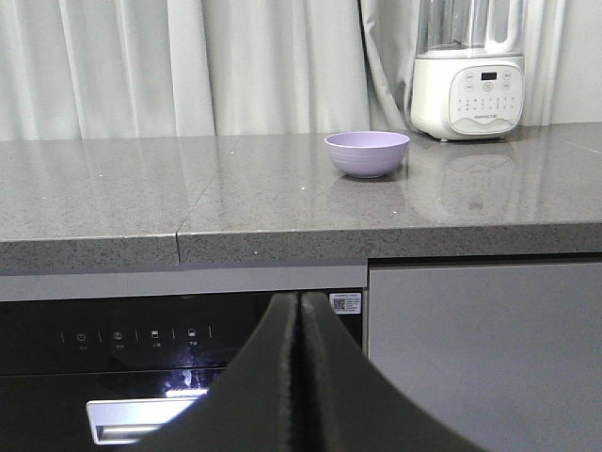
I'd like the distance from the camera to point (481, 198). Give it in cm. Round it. 64 centimetres
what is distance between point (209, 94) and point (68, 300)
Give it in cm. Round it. 66 centimetres
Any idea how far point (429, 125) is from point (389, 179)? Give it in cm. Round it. 32 centimetres
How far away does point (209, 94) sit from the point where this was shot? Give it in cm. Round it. 113 centimetres
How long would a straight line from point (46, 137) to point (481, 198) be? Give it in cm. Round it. 103 centimetres
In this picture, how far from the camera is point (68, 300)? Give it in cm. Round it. 60 centimetres
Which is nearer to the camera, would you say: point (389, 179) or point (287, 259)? point (287, 259)
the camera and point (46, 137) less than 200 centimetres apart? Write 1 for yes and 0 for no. 1
